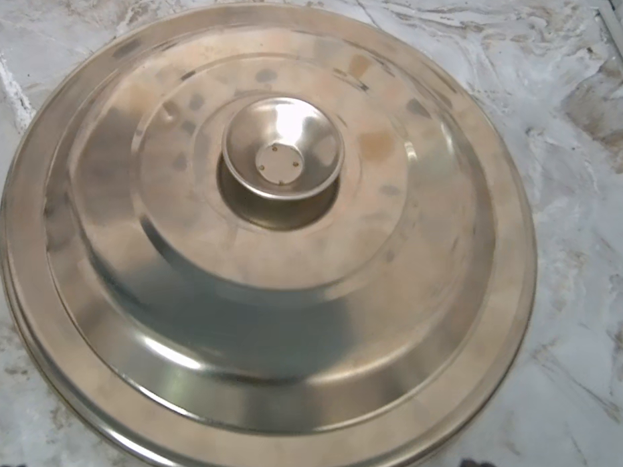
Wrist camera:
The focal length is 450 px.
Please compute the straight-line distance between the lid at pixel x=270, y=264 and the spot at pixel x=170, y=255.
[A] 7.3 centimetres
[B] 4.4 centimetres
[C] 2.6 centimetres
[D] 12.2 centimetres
[B]
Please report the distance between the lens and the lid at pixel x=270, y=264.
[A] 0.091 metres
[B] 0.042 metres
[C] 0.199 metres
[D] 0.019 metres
[C]
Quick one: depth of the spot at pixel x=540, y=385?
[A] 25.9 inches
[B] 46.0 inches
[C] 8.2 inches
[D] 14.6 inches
[C]
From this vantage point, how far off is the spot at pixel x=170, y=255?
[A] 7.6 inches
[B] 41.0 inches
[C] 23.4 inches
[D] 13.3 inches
[A]
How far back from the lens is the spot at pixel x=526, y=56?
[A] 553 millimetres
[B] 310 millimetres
[B]
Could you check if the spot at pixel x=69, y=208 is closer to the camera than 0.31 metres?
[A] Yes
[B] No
[A]
